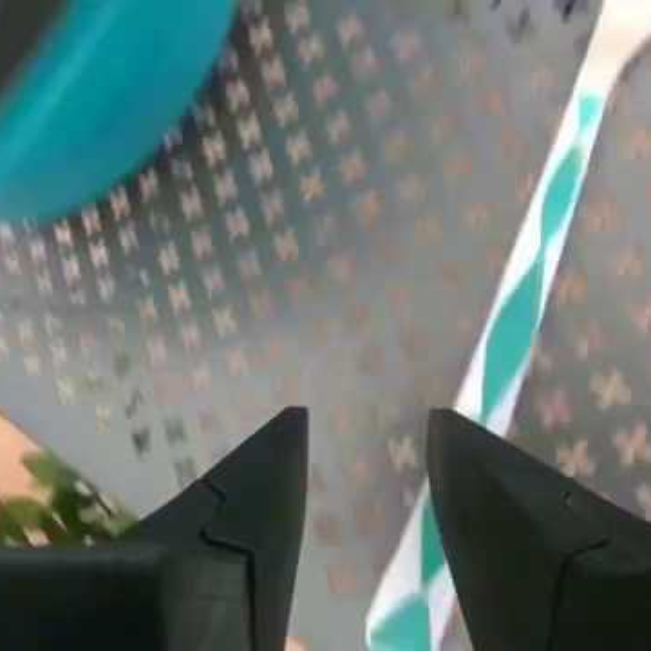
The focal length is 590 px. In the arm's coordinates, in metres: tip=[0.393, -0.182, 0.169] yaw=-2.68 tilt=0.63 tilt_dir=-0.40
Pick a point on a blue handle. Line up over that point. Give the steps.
Blue handle: at (527, 308)
Spot straight below the gripper: (415, 422)
Gap right in the picture ≈ 0.025 m
Gap up in the picture ≈ 0.025 m
Picture right, in the arm's axes = (cos(yaw), sin(yaw)) = (cos(-2.68), sin(-2.68)) = (-0.895, -0.445)
Picture up, in the arm's axes = (-sin(yaw), cos(yaw)) = (0.445, -0.895)
Move = gap right × picture right + gap up × picture up = 0.025 × (-0.895, -0.445) + 0.025 × (0.445, -0.895) = (-0.011, -0.034) m
New position = tip + move = (0.393, -0.182) + (-0.011, -0.034) = (0.382, -0.216) m
Distance to move = √((-0.011)² + (-0.034)²) = 0.036 m
Lined up before the move (within 0.02 m)? 0.036 ≥ 0.02, so no
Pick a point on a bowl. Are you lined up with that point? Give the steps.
Bowl: at (22, 109)
Spot straight below the gripper: (415, 422)
Gap right in the picture ≈ -0.051 m
Gap up in the picture ≈ 0.055 m
Picture right, in the arm's axes = (cos(yaw), sin(yaw)) = (cos(-2.68), sin(-2.68)) = (-0.895, -0.445)
Picture up, in the arm's axes = (-sin(yaw), cos(yaw)) = (0.445, -0.895)
Move = gap right × picture right + gap up × picture up = -0.051 × (-0.895, -0.445) + 0.055 × (0.445, -0.895) = (0.070, -0.027) m
New position = tip + move = (0.393, -0.182) + (0.070, -0.027) = (0.463, -0.209) m
Distance to move = √(0.070² + (-0.027)²) = 0.075 m
Lined up (within 0.02 m)? 0.075 ≥ 0.02, so no
